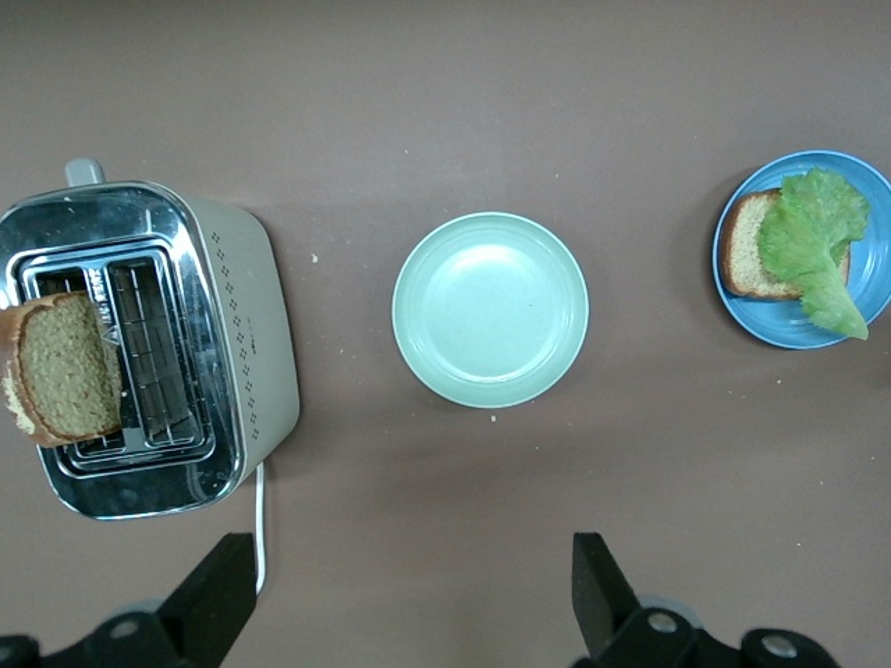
For the fingers to line up with the toaster at [177, 274], the hand should shift 184 mm left.
In the left-right direction, the blue plate at [490, 295] is displaced from the claw by 52 mm right.
The along-axis distance from the fingertips to the toaster at [177, 274] works out to 227 mm.
